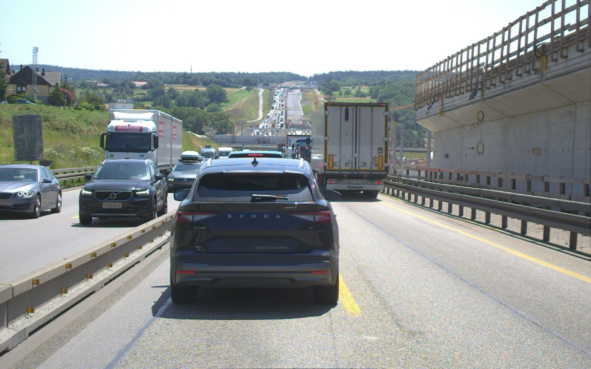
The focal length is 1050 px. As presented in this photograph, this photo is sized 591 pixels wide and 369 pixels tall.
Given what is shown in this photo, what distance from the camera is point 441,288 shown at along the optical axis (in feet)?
43.6

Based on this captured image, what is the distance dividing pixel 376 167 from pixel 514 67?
24.4ft

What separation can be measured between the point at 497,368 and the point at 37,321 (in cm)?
406

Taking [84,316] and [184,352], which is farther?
[84,316]

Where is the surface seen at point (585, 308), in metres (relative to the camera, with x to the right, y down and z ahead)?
(3.18, 1.38, 11.47)

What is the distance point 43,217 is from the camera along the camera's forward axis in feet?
94.7

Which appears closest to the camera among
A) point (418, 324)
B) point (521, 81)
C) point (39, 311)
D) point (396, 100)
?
point (39, 311)

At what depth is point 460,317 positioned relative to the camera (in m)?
10.8

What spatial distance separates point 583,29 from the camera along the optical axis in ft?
95.3

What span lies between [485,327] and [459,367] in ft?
7.12

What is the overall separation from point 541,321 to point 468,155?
4391 centimetres

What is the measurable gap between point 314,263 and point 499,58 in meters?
32.0

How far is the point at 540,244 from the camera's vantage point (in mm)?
20677

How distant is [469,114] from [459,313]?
1550 inches

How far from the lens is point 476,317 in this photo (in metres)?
10.7

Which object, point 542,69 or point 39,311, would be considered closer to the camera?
point 39,311

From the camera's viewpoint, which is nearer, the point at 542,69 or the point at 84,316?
the point at 84,316

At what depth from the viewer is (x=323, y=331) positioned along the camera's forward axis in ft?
32.2

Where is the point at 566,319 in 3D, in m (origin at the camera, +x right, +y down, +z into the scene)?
(2.76, 1.40, 10.68)

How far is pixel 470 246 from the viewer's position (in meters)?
19.9

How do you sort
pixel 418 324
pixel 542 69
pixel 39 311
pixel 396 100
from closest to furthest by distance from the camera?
pixel 39 311
pixel 418 324
pixel 542 69
pixel 396 100

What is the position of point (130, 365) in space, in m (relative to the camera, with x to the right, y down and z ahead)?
(-1.23, 1.40, 8.00)

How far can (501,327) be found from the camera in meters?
10.2
